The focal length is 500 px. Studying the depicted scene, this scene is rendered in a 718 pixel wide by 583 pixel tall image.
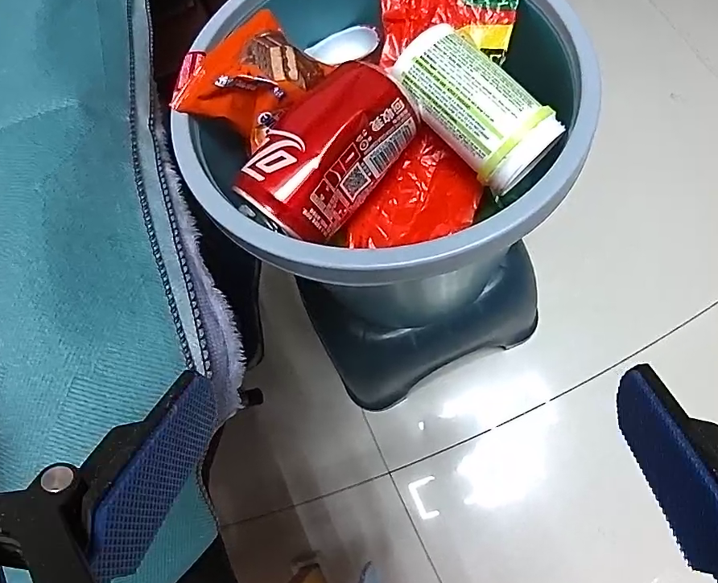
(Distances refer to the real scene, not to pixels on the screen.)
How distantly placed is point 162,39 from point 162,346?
1.975ft

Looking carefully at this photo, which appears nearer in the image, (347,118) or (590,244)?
(347,118)

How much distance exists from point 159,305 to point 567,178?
185 mm

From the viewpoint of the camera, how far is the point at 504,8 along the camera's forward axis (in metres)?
0.255

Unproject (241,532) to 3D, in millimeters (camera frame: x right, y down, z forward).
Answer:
(-166, 329, 606)

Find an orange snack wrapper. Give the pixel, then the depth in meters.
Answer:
(232, 72), 0.241 meters

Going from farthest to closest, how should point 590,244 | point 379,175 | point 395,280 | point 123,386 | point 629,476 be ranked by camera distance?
point 590,244
point 629,476
point 379,175
point 395,280
point 123,386

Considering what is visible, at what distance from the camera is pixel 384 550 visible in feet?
1.882

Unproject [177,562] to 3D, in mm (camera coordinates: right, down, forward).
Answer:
(-86, 125, 193)

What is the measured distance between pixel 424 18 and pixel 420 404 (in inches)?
18.55

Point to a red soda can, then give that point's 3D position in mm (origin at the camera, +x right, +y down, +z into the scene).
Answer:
(328,157), at (-15, -63, 228)

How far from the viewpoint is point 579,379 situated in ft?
1.935

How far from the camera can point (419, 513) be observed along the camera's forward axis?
1.905 ft

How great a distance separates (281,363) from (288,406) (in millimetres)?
59

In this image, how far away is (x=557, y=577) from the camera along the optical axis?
0.526 meters

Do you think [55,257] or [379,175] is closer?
[55,257]

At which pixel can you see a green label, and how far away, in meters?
[473,104], 0.229 meters

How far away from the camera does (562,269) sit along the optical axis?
0.629 metres

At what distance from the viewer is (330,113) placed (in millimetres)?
230

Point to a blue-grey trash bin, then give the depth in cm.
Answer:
[586,72], 21.9 cm

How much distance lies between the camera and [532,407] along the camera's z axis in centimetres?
59.2
